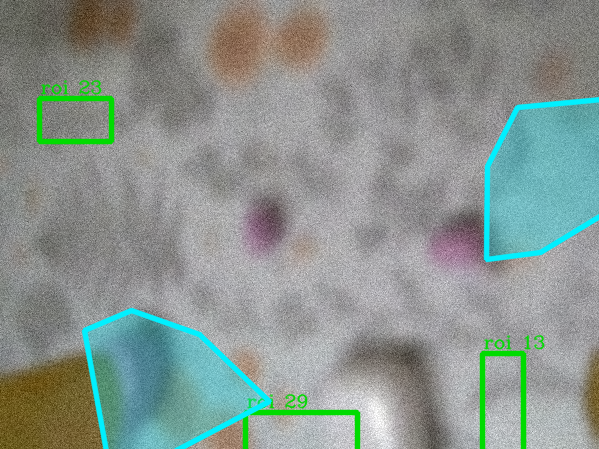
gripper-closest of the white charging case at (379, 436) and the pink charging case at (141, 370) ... the white charging case
